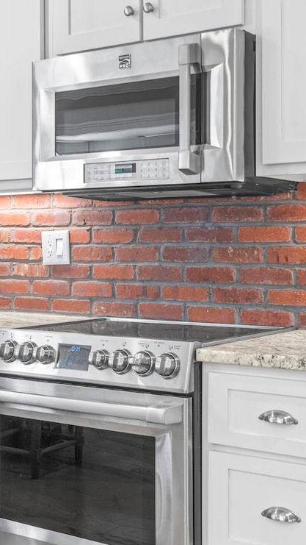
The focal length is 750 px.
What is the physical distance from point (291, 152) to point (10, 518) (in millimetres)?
1404

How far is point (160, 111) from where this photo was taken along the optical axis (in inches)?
91.1

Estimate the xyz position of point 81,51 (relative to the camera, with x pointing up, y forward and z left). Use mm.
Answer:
(748, 2537, 241)

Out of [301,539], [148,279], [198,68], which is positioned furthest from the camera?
[148,279]

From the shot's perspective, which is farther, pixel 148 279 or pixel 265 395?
pixel 148 279

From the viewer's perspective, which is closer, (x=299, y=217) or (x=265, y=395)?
(x=265, y=395)

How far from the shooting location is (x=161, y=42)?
7.56ft

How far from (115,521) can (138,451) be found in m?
0.22

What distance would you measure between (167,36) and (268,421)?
1230 mm

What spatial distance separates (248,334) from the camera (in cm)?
229

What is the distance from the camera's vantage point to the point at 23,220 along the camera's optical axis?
3148mm

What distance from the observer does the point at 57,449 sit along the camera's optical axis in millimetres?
2222

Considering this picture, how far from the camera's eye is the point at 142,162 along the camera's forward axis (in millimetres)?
2333

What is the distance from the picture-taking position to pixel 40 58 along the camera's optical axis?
2.65 metres

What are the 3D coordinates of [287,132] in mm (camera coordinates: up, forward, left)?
(407, 2202, -392)

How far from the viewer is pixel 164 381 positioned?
2.01 meters

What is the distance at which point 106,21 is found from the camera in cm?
248

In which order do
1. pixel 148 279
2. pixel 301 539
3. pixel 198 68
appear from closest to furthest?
pixel 301 539 → pixel 198 68 → pixel 148 279

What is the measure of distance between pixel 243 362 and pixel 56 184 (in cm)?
96

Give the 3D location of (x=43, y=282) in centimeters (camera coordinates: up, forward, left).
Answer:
(-4, 310, 45)

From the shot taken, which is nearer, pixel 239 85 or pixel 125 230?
pixel 239 85

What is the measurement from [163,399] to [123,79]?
40.5 inches

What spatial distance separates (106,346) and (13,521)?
0.67 m
